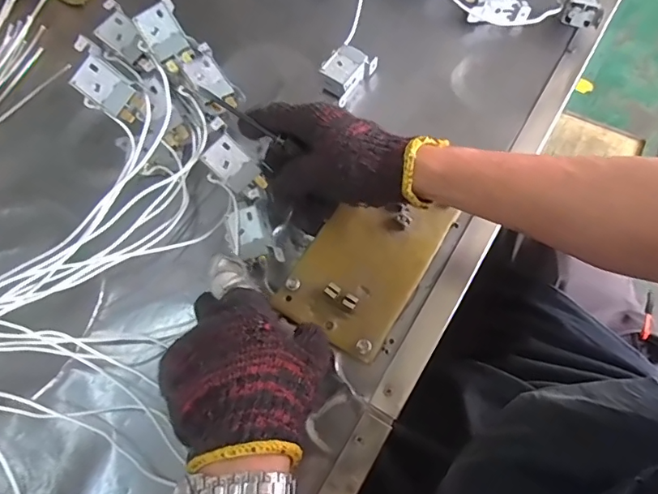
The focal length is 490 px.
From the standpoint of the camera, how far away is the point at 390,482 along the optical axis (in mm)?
442

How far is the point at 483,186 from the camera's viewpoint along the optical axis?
0.345 meters

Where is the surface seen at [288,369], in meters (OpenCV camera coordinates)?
(-0.025, 0.077, 0.313)

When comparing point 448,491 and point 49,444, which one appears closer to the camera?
point 448,491

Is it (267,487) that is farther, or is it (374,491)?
(374,491)

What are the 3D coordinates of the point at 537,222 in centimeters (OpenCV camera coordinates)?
(14.7, -1.7, 34.1)

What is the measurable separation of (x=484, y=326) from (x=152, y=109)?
0.395 meters

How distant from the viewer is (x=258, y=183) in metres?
0.429

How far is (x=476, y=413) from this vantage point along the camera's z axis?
45.5 cm

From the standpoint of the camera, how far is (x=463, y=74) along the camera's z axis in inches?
20.35

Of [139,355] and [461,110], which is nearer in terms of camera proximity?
[139,355]

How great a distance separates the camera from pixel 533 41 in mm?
528

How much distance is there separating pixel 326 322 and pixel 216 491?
0.176 metres

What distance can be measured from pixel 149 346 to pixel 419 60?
38.9cm

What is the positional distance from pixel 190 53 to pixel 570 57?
0.388 m

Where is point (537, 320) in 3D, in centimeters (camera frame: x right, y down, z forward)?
(21.5, 7.5, 49.6)

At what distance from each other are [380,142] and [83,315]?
0.287m

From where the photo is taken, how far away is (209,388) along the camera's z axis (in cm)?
30.3

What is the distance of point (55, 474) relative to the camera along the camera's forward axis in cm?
39.2

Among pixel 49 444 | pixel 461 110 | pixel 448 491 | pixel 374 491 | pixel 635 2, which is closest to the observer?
pixel 448 491

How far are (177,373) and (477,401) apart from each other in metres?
0.288

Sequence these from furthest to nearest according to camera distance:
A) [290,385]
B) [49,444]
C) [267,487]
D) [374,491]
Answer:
[374,491], [49,444], [290,385], [267,487]

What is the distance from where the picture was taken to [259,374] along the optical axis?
303 mm
